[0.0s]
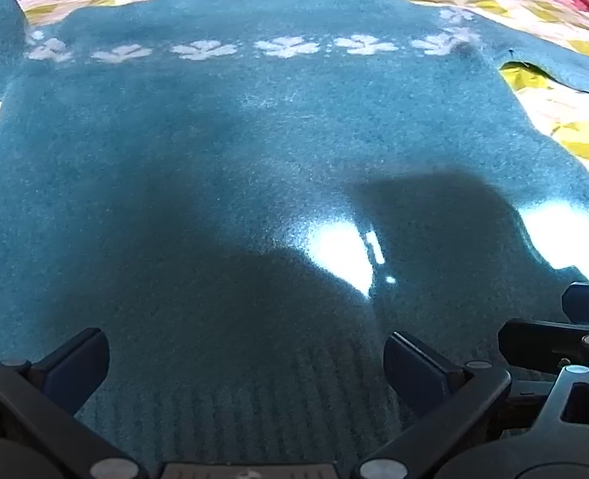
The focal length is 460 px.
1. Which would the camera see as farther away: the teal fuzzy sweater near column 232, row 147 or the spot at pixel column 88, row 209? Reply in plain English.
Looks like the teal fuzzy sweater near column 232, row 147.
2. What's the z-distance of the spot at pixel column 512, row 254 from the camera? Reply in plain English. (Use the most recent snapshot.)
21.9 centimeters from the camera.
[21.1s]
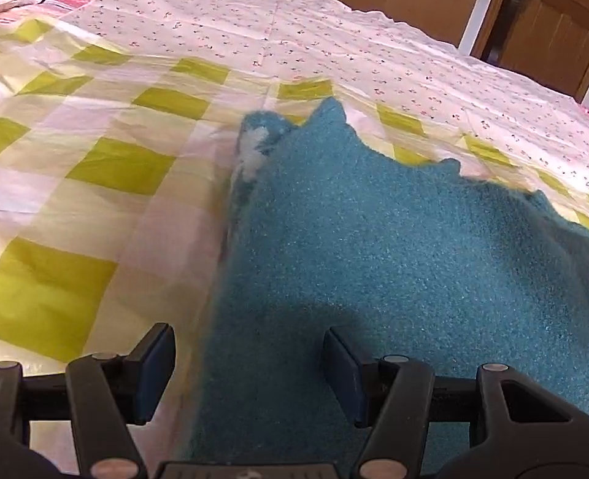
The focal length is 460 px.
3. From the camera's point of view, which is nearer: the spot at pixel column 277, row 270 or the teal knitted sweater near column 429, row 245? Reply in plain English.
The spot at pixel column 277, row 270.
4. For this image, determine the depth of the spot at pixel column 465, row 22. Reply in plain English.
Around 200.2 centimeters.
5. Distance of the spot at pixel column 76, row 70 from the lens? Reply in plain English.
The spot at pixel column 76, row 70 sits about 37.8 centimeters away.
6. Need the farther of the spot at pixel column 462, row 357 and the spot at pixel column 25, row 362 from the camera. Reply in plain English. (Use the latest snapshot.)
I think the spot at pixel column 462, row 357.
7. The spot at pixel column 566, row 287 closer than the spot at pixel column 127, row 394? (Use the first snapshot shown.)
nope
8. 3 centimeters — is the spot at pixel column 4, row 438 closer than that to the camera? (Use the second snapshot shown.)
nope
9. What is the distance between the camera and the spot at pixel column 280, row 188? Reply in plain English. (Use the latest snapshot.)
22.6 centimeters, roughly.
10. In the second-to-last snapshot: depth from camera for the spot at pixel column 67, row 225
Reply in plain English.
Approximately 21.6 centimeters.
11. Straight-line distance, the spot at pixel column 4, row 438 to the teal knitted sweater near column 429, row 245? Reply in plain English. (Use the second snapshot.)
My estimate is 22.2 centimeters.
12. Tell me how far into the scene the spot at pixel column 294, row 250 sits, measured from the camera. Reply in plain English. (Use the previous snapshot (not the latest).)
21.2 centimeters.
